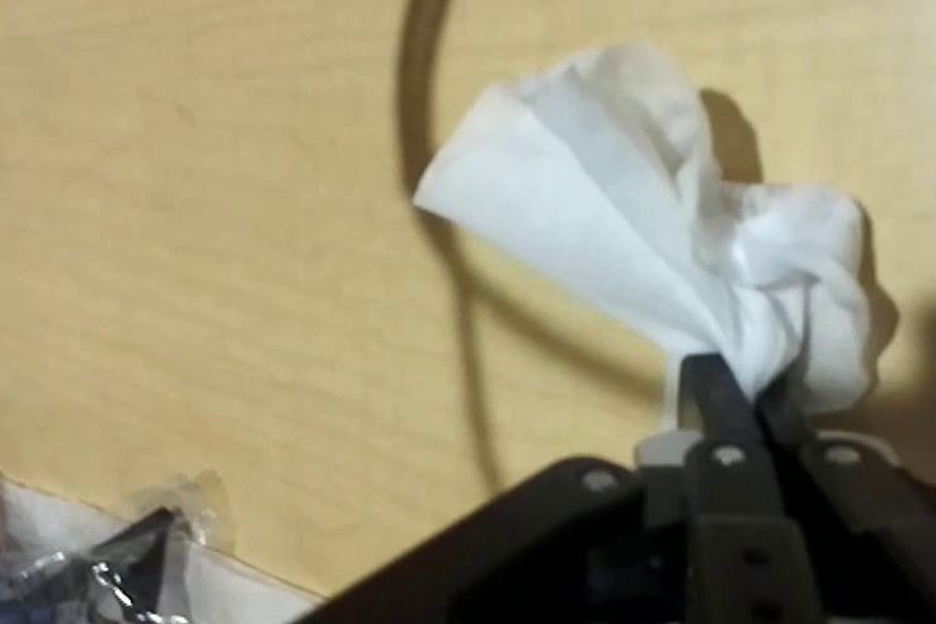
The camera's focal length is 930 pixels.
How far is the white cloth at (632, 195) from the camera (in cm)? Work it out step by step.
True span ≈ 8.2 cm
Endpoints: (484, 92), (873, 364)
Span in pixels = √((873 - 484)² + (364 - 92)²) = 475 px
Distance = focal length × true span / span in pixels = 930 × 8.2 / 475 = 16.1 cm
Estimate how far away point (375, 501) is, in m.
0.24
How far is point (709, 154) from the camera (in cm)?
15.7
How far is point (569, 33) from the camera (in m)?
0.19
